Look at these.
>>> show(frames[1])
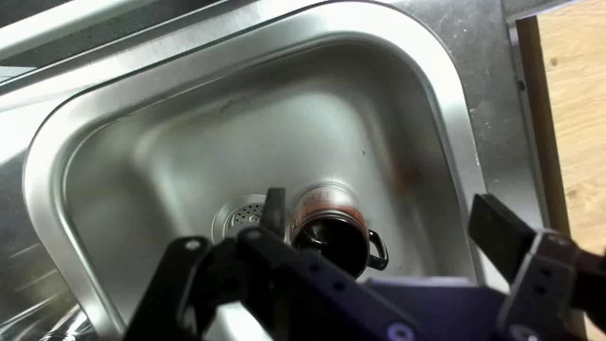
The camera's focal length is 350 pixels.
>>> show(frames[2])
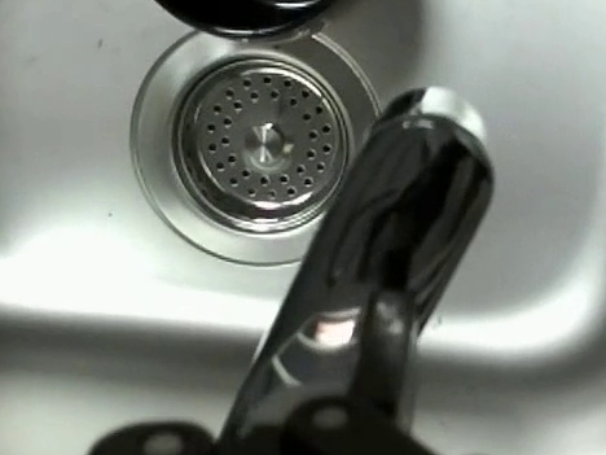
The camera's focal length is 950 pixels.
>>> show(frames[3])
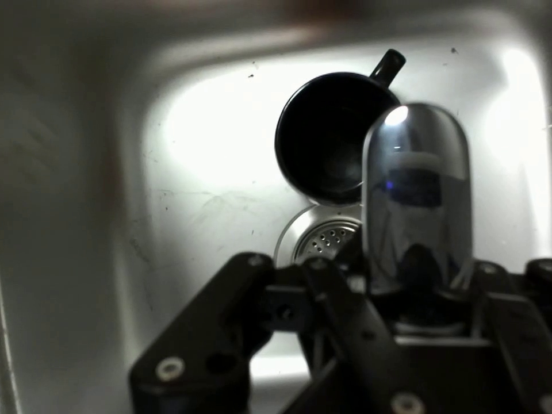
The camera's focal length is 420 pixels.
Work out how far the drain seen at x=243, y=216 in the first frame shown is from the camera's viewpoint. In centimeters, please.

50.1

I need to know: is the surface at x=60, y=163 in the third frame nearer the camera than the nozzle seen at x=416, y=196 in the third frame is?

No

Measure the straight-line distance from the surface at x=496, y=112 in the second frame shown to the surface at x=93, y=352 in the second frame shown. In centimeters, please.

23.6

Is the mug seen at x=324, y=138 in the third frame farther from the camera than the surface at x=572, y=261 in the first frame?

Yes

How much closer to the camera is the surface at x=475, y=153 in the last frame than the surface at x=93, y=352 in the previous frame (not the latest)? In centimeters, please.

13.5

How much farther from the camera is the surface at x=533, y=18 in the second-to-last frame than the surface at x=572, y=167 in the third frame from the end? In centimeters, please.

11.9

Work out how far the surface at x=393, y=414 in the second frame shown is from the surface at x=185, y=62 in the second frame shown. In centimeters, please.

37.2

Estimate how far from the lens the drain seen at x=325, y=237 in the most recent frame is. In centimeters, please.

39.3

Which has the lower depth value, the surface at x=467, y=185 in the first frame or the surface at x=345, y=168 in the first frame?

surface at x=467, y=185 in the first frame

